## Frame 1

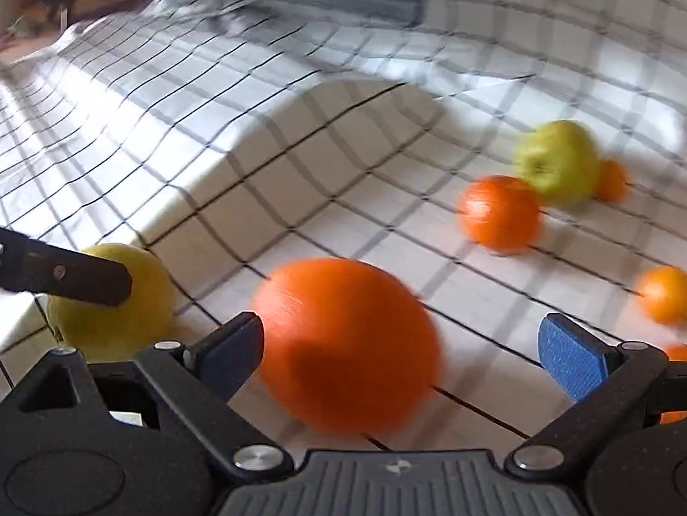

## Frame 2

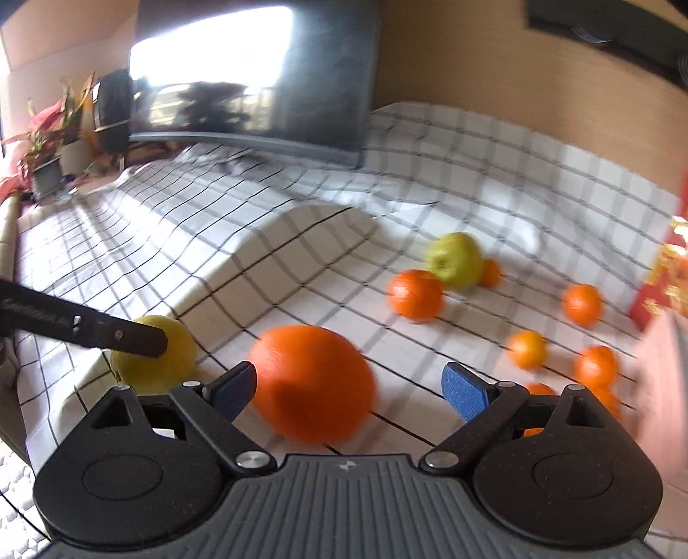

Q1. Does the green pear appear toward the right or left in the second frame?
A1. right

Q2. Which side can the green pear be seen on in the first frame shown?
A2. right

